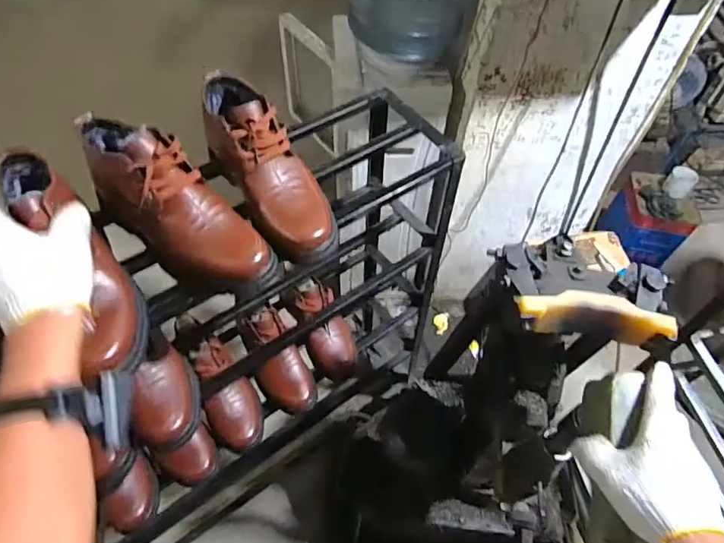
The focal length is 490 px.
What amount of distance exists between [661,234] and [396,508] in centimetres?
136.4

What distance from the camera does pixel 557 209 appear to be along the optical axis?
1.492 metres

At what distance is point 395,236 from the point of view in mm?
1627

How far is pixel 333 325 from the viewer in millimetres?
1038

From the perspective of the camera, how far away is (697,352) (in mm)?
920

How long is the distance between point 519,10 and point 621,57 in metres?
0.310

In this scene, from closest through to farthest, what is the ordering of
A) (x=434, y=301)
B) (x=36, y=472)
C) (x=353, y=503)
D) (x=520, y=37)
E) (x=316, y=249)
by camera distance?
1. (x=36, y=472)
2. (x=316, y=249)
3. (x=520, y=37)
4. (x=353, y=503)
5. (x=434, y=301)

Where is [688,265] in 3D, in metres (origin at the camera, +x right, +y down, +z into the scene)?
(1.479, -0.029, 2.128)

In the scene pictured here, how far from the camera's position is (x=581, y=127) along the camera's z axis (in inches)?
47.93

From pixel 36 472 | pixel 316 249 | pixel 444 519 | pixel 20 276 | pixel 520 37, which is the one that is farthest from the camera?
pixel 444 519

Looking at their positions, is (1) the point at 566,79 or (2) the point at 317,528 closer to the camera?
(1) the point at 566,79

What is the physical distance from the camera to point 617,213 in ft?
6.148

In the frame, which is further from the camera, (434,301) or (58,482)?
(434,301)

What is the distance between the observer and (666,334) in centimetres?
62.7

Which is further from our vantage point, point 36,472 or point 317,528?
point 317,528

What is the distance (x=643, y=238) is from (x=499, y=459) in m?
1.325

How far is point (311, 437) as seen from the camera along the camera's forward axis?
144.1 cm

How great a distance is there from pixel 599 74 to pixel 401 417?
998 mm

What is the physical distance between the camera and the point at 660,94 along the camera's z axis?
1178 mm

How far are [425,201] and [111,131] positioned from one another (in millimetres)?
914

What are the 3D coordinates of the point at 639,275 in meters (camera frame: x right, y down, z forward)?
(0.415, 0.005, 0.708)

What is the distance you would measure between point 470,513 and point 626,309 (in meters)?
0.803

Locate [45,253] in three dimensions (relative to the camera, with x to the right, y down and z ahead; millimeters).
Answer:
(-304, -18, 495)
